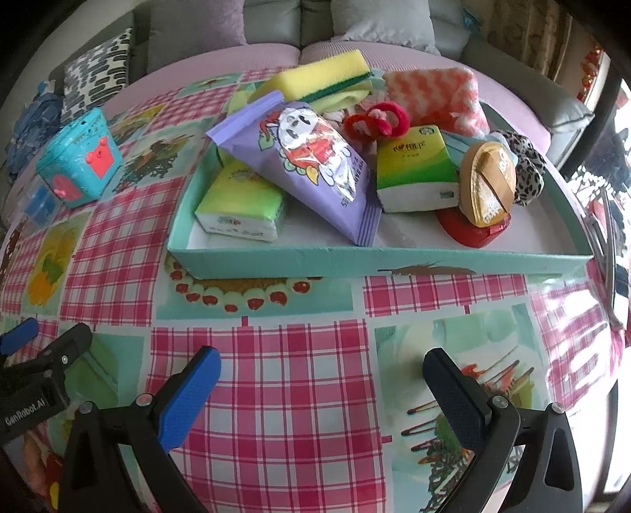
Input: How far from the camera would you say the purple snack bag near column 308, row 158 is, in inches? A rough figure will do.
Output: 4
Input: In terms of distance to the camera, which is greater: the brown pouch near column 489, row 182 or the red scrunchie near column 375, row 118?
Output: red scrunchie
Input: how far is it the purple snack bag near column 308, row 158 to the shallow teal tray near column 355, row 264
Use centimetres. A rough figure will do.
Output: 6
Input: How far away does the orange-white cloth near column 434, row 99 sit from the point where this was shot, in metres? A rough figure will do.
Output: 0.14
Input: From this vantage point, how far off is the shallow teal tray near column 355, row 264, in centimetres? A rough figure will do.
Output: 11
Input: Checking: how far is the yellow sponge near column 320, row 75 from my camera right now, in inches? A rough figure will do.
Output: 5
